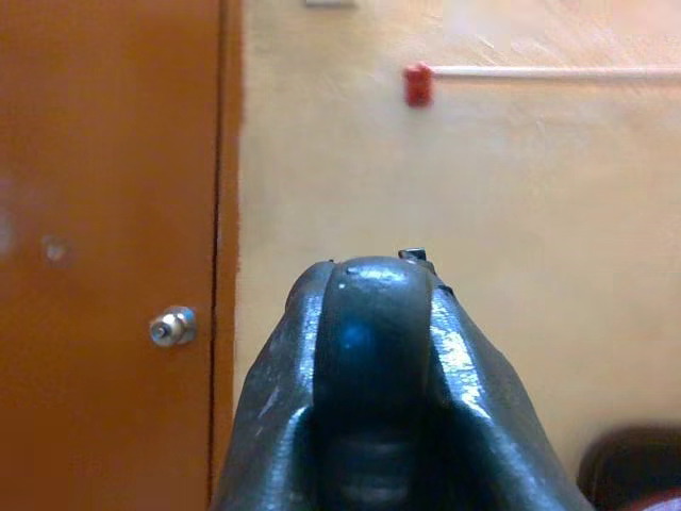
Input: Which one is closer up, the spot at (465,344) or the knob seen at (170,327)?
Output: Going with the spot at (465,344).
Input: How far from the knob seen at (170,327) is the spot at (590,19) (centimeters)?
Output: ~72.0 cm
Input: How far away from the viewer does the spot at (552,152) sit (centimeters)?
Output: Looks like 60.4 cm.
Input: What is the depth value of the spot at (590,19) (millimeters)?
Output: It's about 597 mm away.
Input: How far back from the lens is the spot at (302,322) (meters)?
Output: About 0.072 m from the camera.
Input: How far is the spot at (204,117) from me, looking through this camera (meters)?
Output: Approximately 0.628 m.
